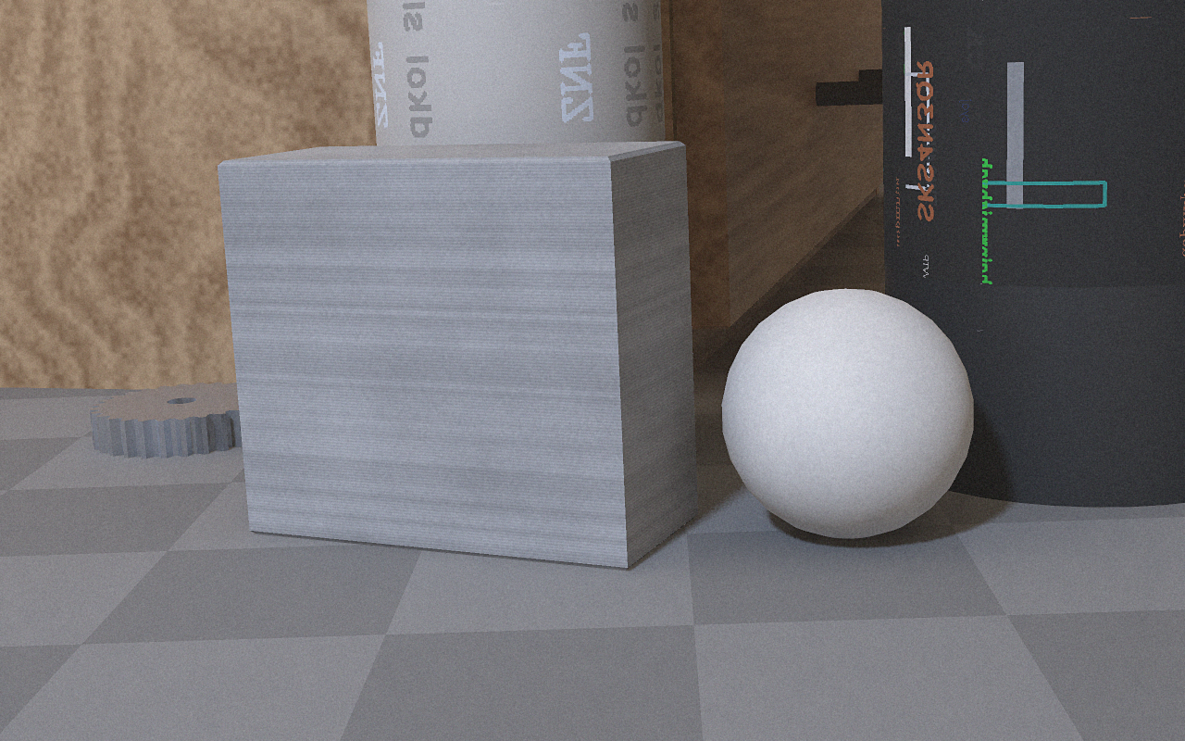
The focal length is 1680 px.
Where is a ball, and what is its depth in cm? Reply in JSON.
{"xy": [847, 413], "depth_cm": 26.8}
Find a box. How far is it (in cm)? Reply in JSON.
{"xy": [466, 346], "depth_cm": 28.2}
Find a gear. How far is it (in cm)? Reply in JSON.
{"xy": [168, 421], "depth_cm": 37.0}
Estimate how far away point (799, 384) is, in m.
0.27
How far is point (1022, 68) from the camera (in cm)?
29.1
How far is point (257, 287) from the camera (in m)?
0.30
